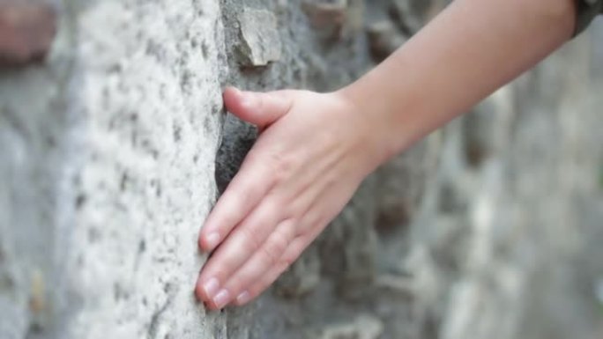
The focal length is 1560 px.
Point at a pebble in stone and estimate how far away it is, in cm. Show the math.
Position in the image: (258, 38)
Edge pixels: (256, 10), (262, 65)
Apparent size = sqrt((262 - 256)**2 + (65 - 10)**2) = 55 px
True size ~ 4.0 cm
Distance from the camera = focal length * true size / apparent size = 1560 * 4.0 / 55 = 113.5 cm
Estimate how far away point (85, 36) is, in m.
0.852
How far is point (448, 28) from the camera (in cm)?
109.8
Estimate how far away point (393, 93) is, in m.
1.109
